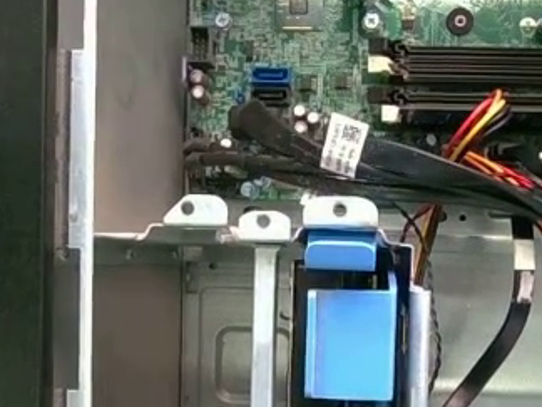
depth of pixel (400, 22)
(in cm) Around 29.9 cm
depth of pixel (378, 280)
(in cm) Around 16.5 cm
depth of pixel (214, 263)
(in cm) Around 31.6 cm
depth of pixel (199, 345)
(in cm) Around 31.4 cm
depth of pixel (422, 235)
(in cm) Around 23.8 cm
